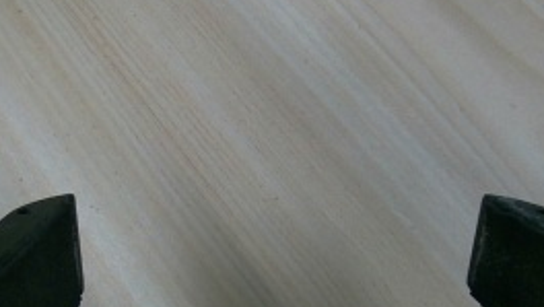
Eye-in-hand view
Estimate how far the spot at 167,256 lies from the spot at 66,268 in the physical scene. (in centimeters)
About 5.4 centimeters, straight-line.
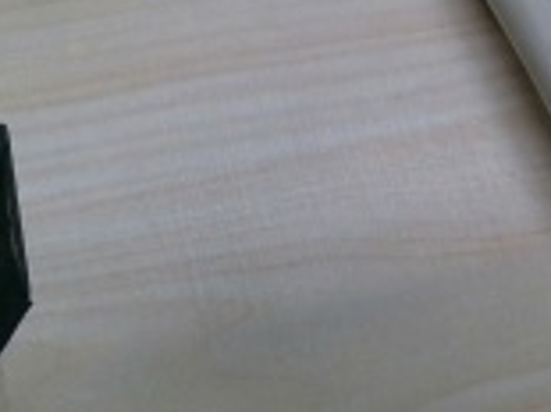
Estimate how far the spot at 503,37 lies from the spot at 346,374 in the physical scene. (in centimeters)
About 9.2 centimeters, straight-line.
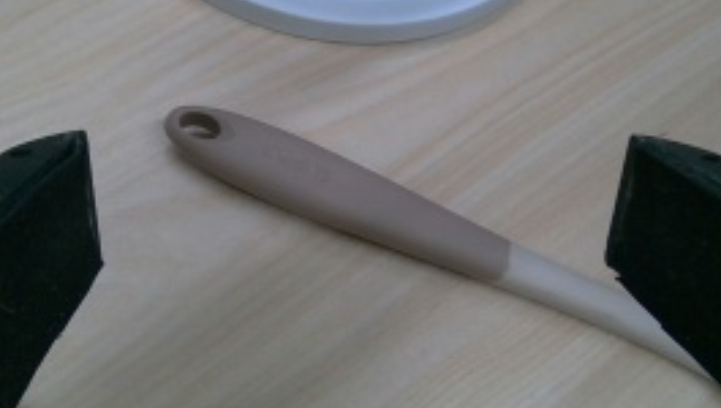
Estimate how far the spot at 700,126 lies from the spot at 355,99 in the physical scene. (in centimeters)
About 14.2 centimeters, straight-line.
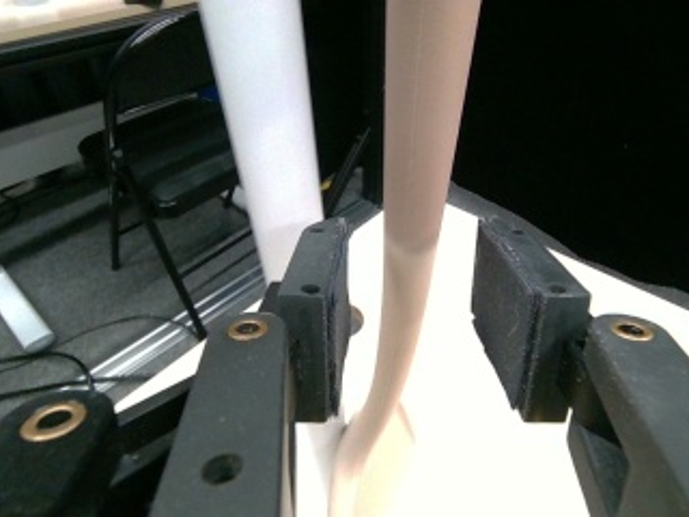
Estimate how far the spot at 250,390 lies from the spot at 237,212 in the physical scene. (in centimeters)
About 167.5 centimeters, straight-line.
